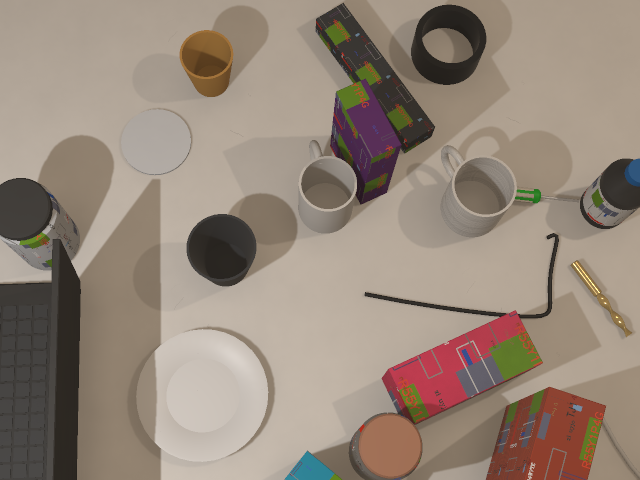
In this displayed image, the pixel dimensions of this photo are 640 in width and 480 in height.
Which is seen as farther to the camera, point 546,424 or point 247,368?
point 247,368

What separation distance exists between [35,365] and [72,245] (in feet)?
0.498

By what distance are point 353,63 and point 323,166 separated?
0.163 meters

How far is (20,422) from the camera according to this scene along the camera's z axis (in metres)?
1.127

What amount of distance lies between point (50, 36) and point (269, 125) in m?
0.322

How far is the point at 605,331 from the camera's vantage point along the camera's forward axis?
1.190m

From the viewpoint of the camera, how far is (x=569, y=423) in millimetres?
956

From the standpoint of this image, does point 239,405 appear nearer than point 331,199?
Yes

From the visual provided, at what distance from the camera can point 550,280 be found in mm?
1200

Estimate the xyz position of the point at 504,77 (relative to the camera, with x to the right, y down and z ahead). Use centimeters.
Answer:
(24.9, -21.9, 127.9)

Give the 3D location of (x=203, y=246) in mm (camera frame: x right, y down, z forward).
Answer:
(-144, 8, 1172)

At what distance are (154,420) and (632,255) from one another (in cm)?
63.6

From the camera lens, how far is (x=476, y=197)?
122.8 centimetres

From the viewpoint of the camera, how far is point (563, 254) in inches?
47.84

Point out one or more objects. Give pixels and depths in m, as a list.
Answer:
- plate (202, 395): 1.151 m

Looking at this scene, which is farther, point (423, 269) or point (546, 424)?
point (423, 269)

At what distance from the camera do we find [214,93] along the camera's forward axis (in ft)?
4.083

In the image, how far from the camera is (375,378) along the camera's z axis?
45.91 inches
